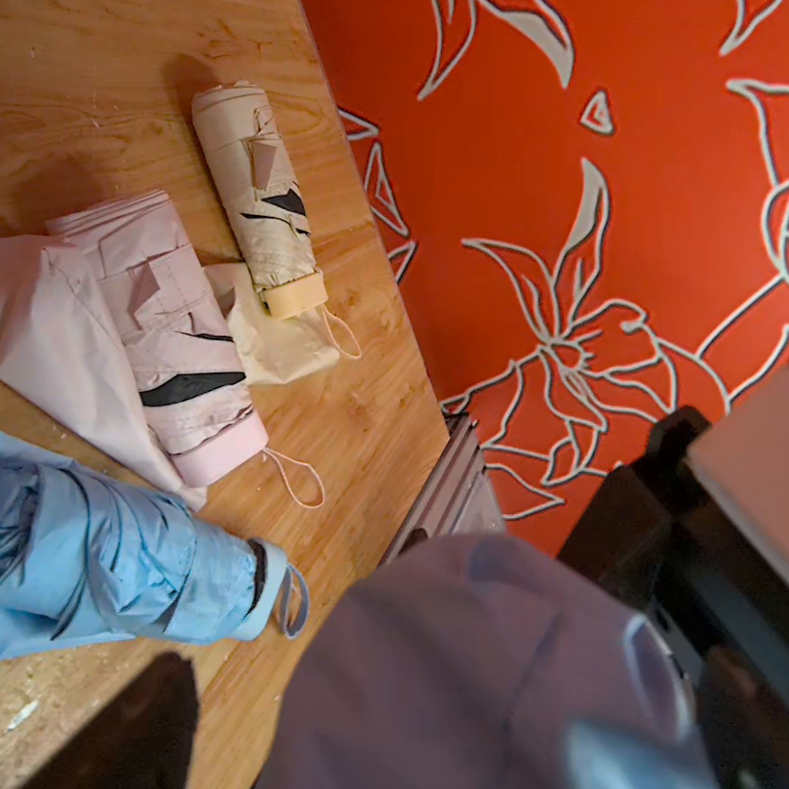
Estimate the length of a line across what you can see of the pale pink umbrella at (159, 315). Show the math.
Physical span ≈ 15.3 cm
Edge pixels: (106, 207), (235, 467)
Apparent span = sqrt((235 - 106)^2 + (467 - 207)^2) = 290 px
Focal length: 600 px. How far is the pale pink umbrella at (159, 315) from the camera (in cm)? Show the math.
Distance = focal length * physical span / apparent span = 600 * 15.3 / 290 = 31.7 cm
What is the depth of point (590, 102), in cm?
64.4
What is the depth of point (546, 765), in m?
0.07
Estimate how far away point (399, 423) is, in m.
0.63
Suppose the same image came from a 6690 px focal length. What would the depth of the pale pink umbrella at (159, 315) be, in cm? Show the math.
Distance = focal length * physical span / apparent span = 6690 * 15.3 / 290 = 353.0 cm
